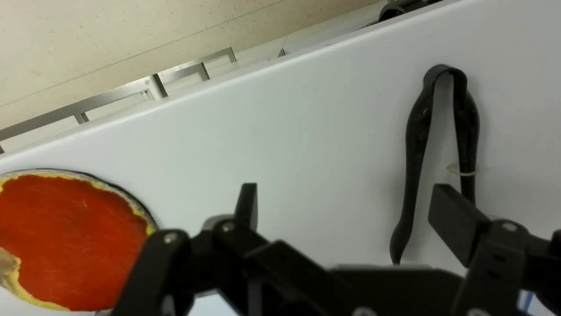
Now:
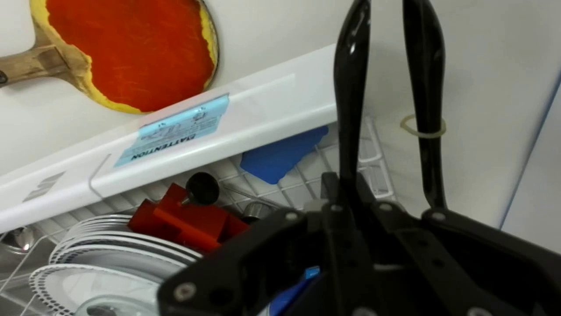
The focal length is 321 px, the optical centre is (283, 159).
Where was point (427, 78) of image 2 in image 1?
moved
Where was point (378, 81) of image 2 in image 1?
hidden
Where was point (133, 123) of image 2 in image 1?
out of view
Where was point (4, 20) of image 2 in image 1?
out of view
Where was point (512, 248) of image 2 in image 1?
on the gripper
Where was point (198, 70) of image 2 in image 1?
hidden
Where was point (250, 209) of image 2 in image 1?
out of view
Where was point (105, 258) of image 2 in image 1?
out of view
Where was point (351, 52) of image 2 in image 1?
moved
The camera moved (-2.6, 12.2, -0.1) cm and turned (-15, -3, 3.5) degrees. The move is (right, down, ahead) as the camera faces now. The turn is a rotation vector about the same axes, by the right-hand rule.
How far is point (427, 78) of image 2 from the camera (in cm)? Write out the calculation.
Same point in image 1: it moved, so can't triangulate
Estimated depth ≈ 13.6 cm
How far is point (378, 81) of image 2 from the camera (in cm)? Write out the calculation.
Same point in image 1: hidden, so can't triangulate
Estimated depth ≈ 32.9 cm
